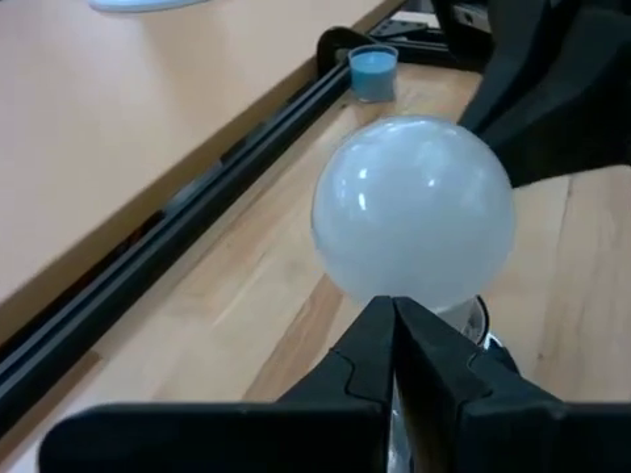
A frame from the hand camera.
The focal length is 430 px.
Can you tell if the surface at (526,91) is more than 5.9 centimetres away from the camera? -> yep
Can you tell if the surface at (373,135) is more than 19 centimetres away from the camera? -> nope
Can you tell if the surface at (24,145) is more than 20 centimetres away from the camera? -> yep
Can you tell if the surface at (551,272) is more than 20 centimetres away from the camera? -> yep
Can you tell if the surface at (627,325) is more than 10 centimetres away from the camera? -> yep
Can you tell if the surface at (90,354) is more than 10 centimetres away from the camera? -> yep
